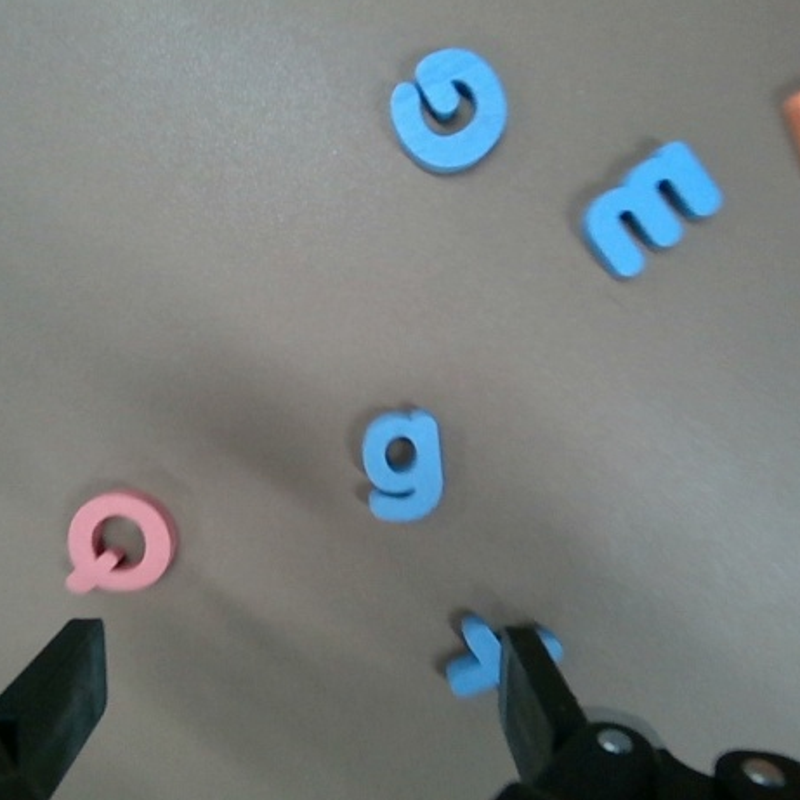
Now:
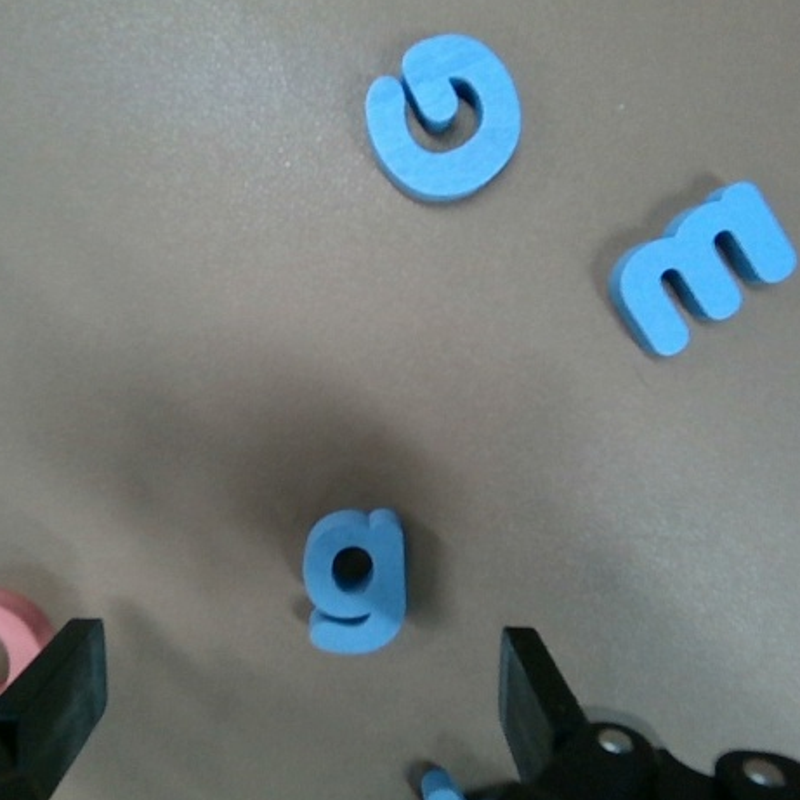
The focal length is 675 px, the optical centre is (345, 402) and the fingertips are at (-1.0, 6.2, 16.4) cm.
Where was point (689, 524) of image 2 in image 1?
[658, 410]
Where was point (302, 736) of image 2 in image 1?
[369, 593]
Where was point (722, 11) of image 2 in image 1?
[652, 15]
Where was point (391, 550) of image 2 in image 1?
[429, 438]
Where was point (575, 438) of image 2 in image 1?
[562, 345]
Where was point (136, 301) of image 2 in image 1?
[227, 262]
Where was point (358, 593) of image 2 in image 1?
[406, 472]
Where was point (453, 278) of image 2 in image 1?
[463, 229]
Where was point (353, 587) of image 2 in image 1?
[401, 468]
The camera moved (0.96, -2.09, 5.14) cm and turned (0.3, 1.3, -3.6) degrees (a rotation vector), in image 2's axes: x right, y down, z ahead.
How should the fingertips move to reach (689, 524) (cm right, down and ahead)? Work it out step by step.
In image 1: (658, 410)
Lens distortion: small
Corrected for the turn = (658, 410) rotated by (-0.3, -1.3, 3.6) degrees = (638, 432)
Parallax in y = 432 - 524 = -92 px
Pixels from centre = 432 - 402 = 30 px
Depth = (focal length * move down - pixels from centre * move ahead) / parallax = (675 * (-2.09) - 30 * 5.14) / (-92) = (-1410.75 - 154.2) / (-92) = -1564.95 / (-92) = 17.0 cm
Right of the camera = (x - centre x) * depth / focal length = (689 - 345) * 17.0 / 675 = 8.7 cm
Down from the camera = (y - centre y) * depth / focal length = (524 - 402) * 17.0 / 675 = 3.1 cm
From the fingertips = (right, down, depth) - fingertips = (8.7, 3.1, 17.0) - (-1.0, 6.2, 16.4) = (9.7, -3.1, 0.6) cm
Would the fingertips close on that exact spot? no
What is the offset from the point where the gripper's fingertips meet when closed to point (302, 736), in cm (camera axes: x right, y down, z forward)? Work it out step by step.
In image 1: (369, 593)
Lens distortion: small
Corrected for the turn = (369, 593) rotated by (-0.3, -1.3, 3.6) degrees = (342, 597)
Parallax in y = 597 - 736 = -139 px
Pixels from centre = 597 - 402 = 195 px
Depth = (focal length * move down - pixels from centre * move ahead) / parallax = (675 * (-2.09) - 195 * 5.14) / (-139) = (-1410.75 - 1002.3) / (-139) = -2413.05 / (-139) = 17.4 cm
Right of the camera = (x - centre x) * depth / focal length = (302 - 345) * 17.4 / 675 = -1.1 cm
Down from the camera = (y - centre y) * depth / focal length = (736 - 402) * 17.4 / 675 = 8.6 cm
From the fingertips = (right, down, depth) - fingertips = (-1.1, 8.6, 17.4) - (-1.0, 6.2, 16.4) = (-0.1, 2.4, 1.0) cm
Would the fingertips close on that exact spot? no
